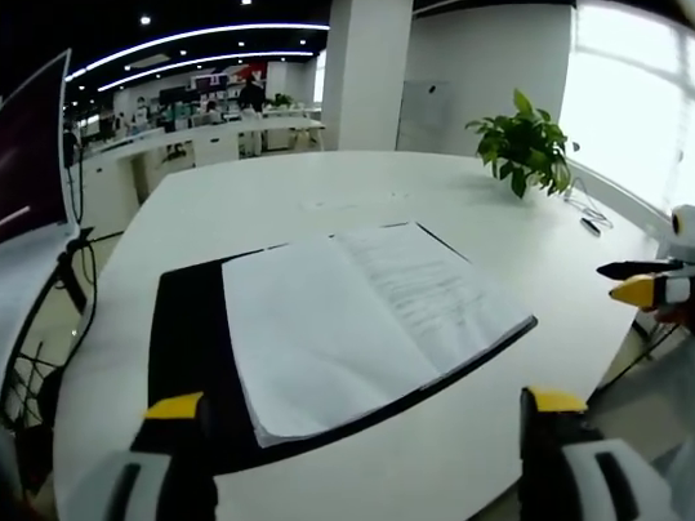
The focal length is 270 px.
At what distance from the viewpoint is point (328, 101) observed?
2.751 metres

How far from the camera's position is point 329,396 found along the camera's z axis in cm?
22.9

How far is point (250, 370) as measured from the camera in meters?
0.248

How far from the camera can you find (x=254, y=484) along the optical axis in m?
0.154

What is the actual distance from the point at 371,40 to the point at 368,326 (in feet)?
10.055

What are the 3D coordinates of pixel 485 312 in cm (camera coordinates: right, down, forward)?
(17.8, 6.7, 31.5)

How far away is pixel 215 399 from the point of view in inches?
8.55

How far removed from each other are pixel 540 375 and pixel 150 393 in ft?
1.456

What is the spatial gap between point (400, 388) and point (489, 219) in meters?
0.535

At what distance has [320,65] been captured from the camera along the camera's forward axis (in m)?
5.712

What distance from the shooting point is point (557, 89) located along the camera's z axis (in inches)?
60.57

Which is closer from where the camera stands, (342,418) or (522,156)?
(342,418)

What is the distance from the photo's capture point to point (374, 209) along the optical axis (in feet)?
1.963

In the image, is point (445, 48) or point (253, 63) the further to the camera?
point (253, 63)

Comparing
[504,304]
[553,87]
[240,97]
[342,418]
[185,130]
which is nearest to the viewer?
[342,418]

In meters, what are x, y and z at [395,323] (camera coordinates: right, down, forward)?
(0.055, 0.072, 0.305)

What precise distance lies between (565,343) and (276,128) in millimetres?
2608

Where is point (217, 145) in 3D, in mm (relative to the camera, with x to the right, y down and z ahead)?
(-1118, -985, 1976)

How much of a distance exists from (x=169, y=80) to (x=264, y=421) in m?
7.448

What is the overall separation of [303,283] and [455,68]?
11.533ft

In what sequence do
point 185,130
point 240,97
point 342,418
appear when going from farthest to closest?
point 240,97, point 185,130, point 342,418

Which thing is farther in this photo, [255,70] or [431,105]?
[255,70]

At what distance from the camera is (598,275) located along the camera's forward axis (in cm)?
43.6
